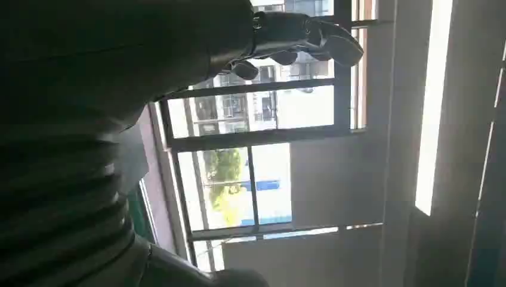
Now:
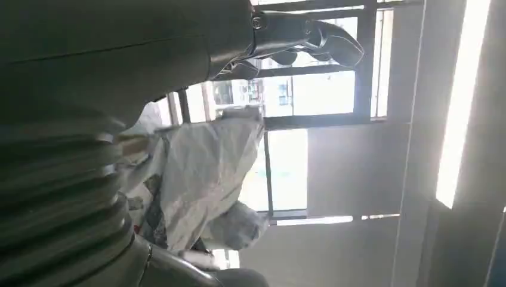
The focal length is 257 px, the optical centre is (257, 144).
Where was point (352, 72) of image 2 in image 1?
[332, 87]
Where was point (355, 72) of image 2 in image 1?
[334, 87]
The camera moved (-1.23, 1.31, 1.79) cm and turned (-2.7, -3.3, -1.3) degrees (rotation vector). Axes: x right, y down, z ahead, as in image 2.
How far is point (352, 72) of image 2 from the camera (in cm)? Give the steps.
Match in image 1: (332, 87)
Lens distortion: small
With the camera's turn undone = (332, 87) rotated by (2.7, 3.3, 1.3) degrees = (351, 75)
Parallax in y = 75 - 72 = 3 px, too small to triangulate
Depth ≈ 226.6 cm
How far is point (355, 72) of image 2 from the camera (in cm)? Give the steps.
Match in image 1: (334, 87)
Lens distortion: small
With the camera's turn undone = (334, 87) rotated by (2.7, 3.3, 1.3) degrees = (353, 75)
Parallax in y = 75 - 72 = 3 px, too small to triangulate
Depth ≈ 226.5 cm
